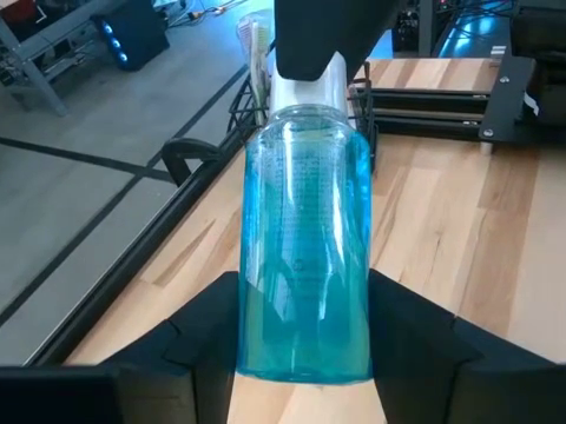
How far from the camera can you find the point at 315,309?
8.9cm

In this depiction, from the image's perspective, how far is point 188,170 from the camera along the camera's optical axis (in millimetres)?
552

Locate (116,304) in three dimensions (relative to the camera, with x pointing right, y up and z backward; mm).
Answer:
(-181, -100, -404)

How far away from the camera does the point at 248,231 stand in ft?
0.33

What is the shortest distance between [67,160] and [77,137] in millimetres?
279

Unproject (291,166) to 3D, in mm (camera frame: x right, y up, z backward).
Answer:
(2, 12, -98)

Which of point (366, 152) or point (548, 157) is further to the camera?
point (548, 157)

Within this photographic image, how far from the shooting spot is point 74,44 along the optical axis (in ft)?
10.36

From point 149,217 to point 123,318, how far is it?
1.52 meters

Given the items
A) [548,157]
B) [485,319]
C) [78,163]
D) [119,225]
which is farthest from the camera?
[78,163]

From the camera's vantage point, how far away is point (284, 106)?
0.10 meters

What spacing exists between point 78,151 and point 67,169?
0.18 meters

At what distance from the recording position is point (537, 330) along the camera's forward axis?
0.29m

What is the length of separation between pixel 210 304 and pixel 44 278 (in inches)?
77.92

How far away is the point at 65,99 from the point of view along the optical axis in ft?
10.39

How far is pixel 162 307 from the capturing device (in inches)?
15.24

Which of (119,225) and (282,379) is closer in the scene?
(282,379)
